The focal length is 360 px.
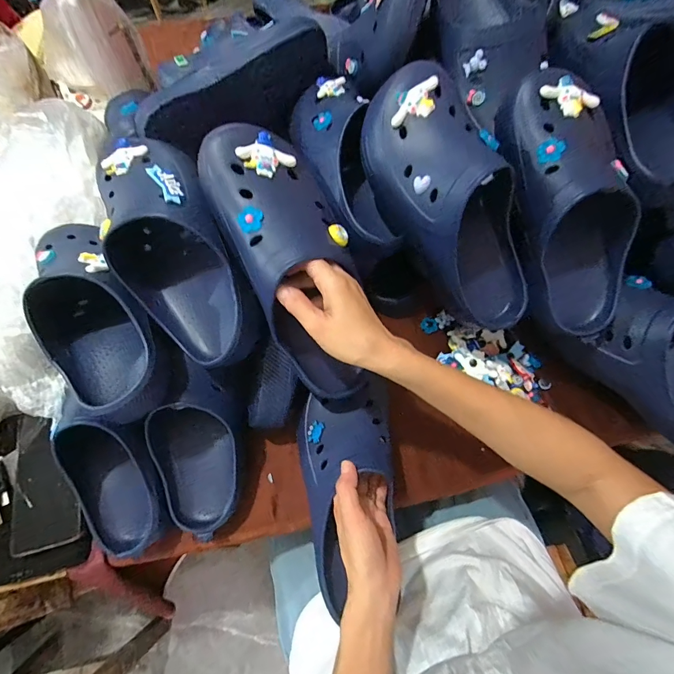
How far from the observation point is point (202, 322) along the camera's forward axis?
0.402 metres

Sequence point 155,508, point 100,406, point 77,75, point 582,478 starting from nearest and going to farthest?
point 582,478 → point 100,406 → point 155,508 → point 77,75

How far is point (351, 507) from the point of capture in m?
0.342

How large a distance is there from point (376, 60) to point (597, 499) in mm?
589

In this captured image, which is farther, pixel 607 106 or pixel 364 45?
pixel 364 45

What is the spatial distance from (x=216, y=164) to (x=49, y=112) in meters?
0.248

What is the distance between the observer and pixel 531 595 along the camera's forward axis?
0.446 meters

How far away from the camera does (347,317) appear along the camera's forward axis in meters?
0.312

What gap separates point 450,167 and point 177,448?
1.448ft

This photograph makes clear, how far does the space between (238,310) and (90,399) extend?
16.9cm

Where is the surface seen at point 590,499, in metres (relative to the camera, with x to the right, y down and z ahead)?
(0.222, 0.142, 0.317)

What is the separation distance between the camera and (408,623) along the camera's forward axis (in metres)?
0.435

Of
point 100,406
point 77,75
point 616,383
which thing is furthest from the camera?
point 77,75

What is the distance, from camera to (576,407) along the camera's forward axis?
52.4 centimetres

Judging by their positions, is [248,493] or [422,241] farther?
[248,493]

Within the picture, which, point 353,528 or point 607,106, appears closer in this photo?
point 353,528

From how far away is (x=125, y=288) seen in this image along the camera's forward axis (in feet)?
1.220

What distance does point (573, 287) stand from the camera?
0.423 metres

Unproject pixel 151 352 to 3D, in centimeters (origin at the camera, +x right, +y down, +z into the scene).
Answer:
(-18.9, 1.6, 36.8)

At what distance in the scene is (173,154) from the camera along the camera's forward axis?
0.425m

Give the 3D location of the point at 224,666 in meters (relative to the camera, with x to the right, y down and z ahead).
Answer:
(-0.286, 0.836, 0.918)

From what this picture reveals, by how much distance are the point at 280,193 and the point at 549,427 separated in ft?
1.110

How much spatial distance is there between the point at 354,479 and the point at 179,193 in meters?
0.337
